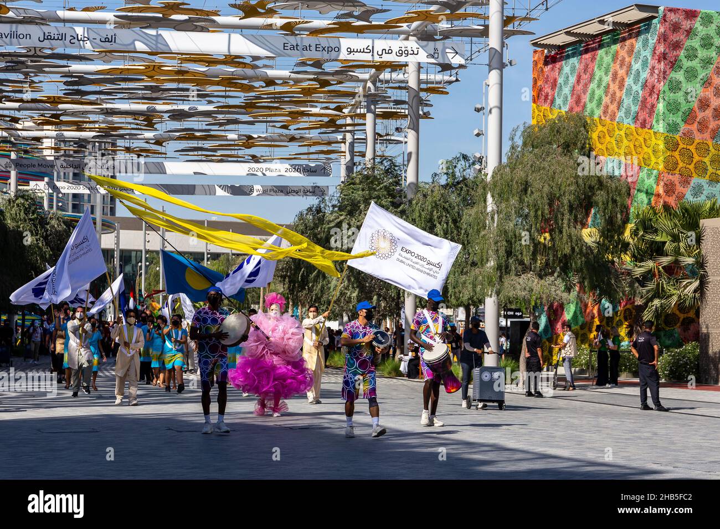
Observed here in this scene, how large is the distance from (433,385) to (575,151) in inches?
597

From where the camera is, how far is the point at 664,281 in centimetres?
2967

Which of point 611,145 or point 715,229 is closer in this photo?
point 715,229

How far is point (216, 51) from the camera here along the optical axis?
27.8 metres

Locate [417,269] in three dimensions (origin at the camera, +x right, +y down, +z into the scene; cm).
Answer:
(90, 7, 1571)

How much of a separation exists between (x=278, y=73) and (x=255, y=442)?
22783mm

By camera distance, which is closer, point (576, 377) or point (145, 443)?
point (145, 443)

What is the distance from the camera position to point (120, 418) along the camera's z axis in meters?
15.3

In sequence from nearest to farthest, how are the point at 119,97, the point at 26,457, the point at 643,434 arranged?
the point at 26,457
the point at 643,434
the point at 119,97

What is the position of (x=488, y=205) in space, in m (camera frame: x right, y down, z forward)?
(3.39, -1.56, 26.58)

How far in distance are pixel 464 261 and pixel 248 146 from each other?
865 inches

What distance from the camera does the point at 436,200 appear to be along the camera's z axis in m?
31.2

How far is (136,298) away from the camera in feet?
143

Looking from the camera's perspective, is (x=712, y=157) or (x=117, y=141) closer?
(x=712, y=157)

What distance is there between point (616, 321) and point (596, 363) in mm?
2074

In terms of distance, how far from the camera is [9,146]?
49500 mm

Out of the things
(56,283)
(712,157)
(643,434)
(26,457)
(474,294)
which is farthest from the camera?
(712,157)

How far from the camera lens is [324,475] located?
9219 millimetres

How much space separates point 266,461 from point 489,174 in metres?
17.1

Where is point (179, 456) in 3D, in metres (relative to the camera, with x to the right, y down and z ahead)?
(-1.91, 2.03, 10.62)

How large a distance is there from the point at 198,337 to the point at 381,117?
31.1 meters

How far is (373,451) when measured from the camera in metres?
11.3
